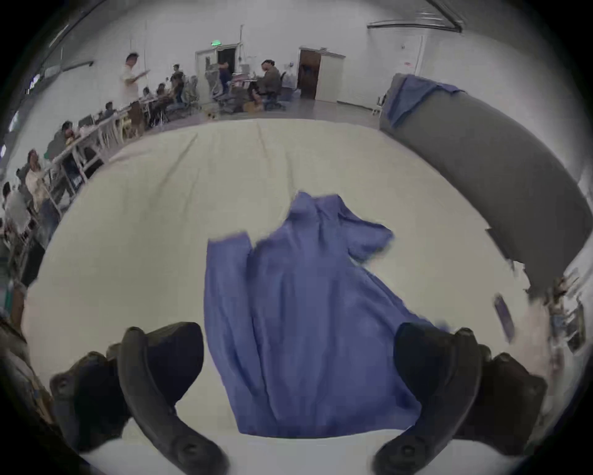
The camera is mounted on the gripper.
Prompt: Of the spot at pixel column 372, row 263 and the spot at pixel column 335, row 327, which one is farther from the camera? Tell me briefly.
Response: The spot at pixel column 372, row 263 is deeper.

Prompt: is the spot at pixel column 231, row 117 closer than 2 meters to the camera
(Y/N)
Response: N

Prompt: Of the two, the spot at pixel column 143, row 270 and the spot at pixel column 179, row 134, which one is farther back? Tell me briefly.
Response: Farther: the spot at pixel column 179, row 134

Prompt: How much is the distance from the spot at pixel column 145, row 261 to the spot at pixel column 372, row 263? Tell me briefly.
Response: It comes to 0.472 meters.

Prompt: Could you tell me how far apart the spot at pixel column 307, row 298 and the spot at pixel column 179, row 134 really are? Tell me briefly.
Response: My estimate is 1.185 meters.

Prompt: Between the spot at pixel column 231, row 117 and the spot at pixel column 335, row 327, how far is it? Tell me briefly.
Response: I'd say 4.107 meters.

